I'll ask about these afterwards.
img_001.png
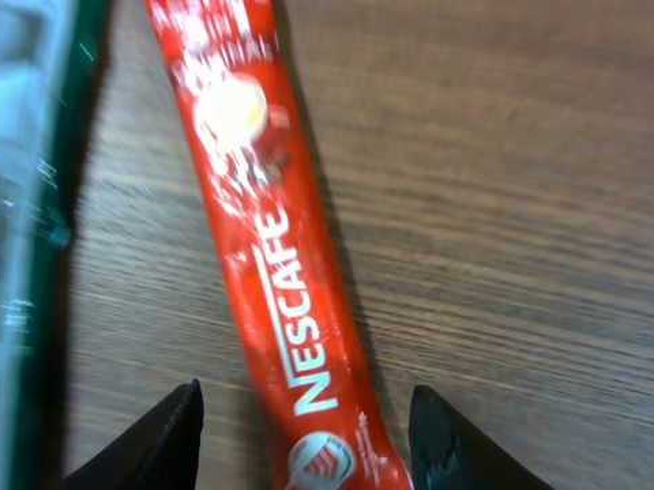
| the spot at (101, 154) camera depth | 11.6 cm. |
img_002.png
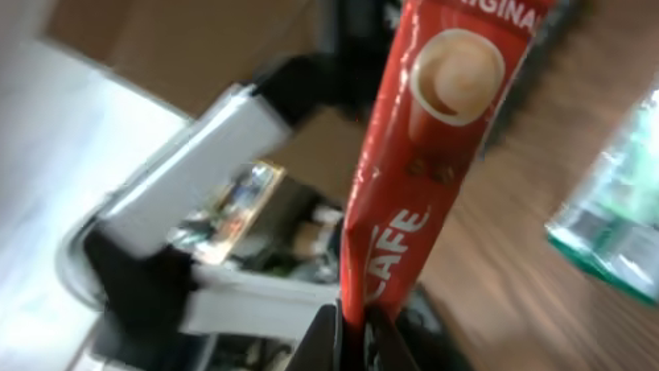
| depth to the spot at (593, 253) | 45.5 cm. |
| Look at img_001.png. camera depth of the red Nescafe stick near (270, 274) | 10.2 cm. |
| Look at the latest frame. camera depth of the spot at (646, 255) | 41.1 cm. |
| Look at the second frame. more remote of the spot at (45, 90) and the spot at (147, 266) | The spot at (45, 90). |
